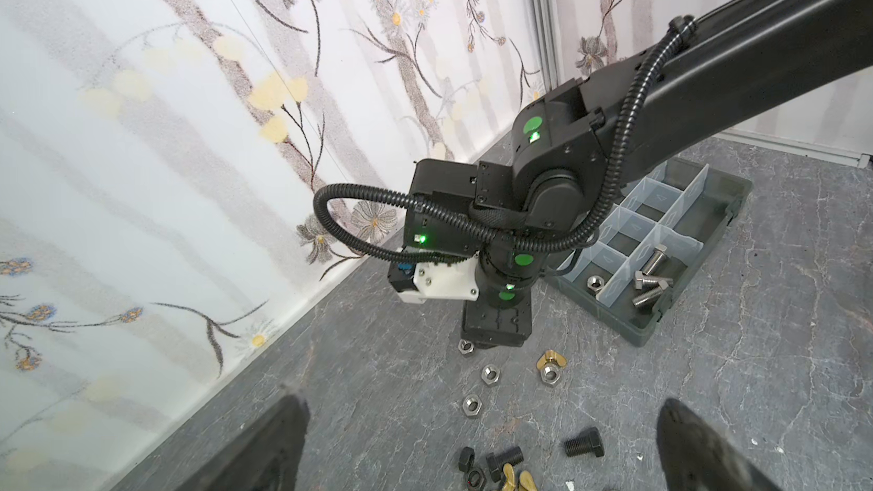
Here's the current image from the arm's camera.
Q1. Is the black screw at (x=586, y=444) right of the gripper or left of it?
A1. Right

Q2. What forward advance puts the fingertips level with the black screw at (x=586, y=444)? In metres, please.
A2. 0.172 metres

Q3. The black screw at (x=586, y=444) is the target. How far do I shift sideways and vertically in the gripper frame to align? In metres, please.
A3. Right 0.118 metres, down 0.300 metres

